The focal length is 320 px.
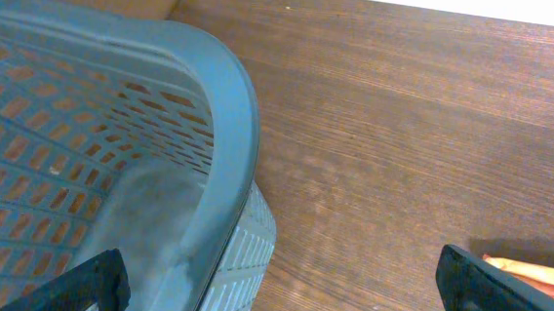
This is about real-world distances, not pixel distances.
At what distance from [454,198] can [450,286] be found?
0.315 m

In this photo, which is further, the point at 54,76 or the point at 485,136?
the point at 485,136

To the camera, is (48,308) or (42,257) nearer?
(48,308)

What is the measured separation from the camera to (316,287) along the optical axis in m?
0.360

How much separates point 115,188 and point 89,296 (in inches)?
15.24

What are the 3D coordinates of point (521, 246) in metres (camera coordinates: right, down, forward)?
(0.259, 0.096, 0.327)

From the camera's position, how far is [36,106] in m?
0.294

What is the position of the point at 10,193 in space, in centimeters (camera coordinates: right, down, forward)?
(-25.4, 3.6, 30.5)

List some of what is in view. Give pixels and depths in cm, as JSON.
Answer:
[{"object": "basket", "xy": [219, 123], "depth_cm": 13.5}]

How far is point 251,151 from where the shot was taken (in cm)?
12.9

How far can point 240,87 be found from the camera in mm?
139

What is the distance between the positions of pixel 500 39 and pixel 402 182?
0.793 ft

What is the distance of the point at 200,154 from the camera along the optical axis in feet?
1.051

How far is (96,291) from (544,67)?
0.509m

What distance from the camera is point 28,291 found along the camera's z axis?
1.126 ft

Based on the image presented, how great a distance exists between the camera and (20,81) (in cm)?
27.0

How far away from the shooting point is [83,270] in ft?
0.267
